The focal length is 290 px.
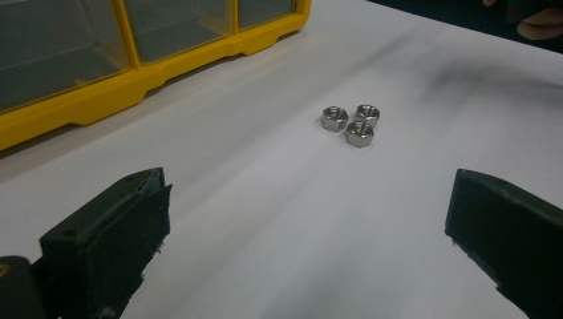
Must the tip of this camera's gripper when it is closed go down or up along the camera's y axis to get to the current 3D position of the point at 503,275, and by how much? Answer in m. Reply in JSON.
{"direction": "down", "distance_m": 0.021}

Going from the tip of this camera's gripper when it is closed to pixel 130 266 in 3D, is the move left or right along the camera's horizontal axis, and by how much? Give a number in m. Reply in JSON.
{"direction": "left", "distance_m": 0.047}

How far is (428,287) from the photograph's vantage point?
16.8 centimetres

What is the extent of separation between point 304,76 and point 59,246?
0.981 feet

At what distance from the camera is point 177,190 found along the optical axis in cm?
20.0

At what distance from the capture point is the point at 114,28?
228 mm

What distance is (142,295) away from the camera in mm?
151

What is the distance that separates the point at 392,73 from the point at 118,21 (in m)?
0.290

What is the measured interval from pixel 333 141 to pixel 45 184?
21.5cm

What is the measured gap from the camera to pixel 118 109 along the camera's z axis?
0.821ft

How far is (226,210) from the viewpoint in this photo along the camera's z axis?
0.631 feet

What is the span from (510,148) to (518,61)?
0.226 metres

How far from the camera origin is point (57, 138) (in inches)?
8.79

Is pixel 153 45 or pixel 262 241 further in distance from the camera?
pixel 153 45

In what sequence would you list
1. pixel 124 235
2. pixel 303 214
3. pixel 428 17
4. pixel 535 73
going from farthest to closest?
pixel 428 17, pixel 535 73, pixel 303 214, pixel 124 235

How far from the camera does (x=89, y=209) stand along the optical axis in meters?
0.067

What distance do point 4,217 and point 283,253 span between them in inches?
6.72

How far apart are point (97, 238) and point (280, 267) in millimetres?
124

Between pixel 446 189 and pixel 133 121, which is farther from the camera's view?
pixel 133 121

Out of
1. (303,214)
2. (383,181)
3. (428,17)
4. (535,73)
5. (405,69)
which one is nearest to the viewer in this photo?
(303,214)

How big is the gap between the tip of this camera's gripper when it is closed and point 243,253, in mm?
83

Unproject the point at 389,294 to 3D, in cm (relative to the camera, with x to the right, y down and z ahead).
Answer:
(6.2, 7.7, 16.3)

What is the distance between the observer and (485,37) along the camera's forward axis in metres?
0.463

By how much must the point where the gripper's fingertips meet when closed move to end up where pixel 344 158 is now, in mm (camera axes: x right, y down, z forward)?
(42, -8, 124)

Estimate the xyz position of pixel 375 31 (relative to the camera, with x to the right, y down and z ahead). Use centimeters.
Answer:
(14.2, -19.6, 43.7)

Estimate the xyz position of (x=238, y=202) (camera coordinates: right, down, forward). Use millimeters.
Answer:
(-30, 29, 198)
